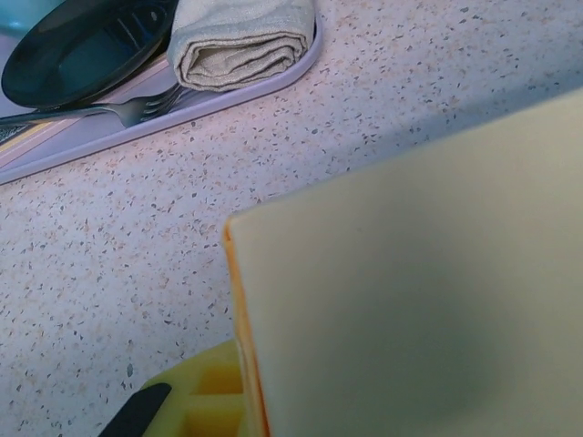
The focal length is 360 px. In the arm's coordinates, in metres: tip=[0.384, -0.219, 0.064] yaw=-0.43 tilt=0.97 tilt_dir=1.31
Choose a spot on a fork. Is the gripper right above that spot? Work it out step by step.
Fork: pixel (128, 111)
Going straight down, the gripper lands at: (330, 365)
Offset right in the image: about -0.122 m
Offset up in the image: about 0.152 m
Image right, in the arm's axes = (cos(yaw), sin(yaw)) = (cos(-0.43), sin(-0.43)) = (0.909, -0.417)
Image up, in the arm's axes = (-sin(yaw), cos(yaw)) = (0.417, 0.909)
Move = offset right * image right + offset up * image up = -0.122 * (0.909, -0.417) + 0.152 * (0.417, 0.909) = (-0.048, 0.189) m
Goal = tip + move = (0.384, -0.219) + (-0.048, 0.189) = (0.336, -0.030) m
Length of the move = sqrt((-0.048)^2 + 0.189^2) = 0.195 m
Lined up (within 0.02 m)? 0.195 >= 0.02, so no
